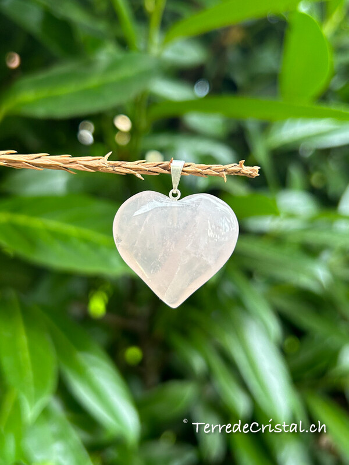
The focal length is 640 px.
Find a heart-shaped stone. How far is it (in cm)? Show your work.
Location: (174, 240)
Endpoints: (114, 238), (235, 244)
Apparent size = sqrt((235 - 114)^2 + (244 - 238)^2) = 121 px
True size ≈ 3.1 cm
Depth = focal length * true size / apparent size = 640 * 3.1 / 121 = 16.4 cm
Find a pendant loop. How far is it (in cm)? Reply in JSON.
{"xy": [175, 178], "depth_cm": 15.4}
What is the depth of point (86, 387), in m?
0.237
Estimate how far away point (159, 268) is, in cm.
16.3
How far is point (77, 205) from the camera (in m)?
0.229
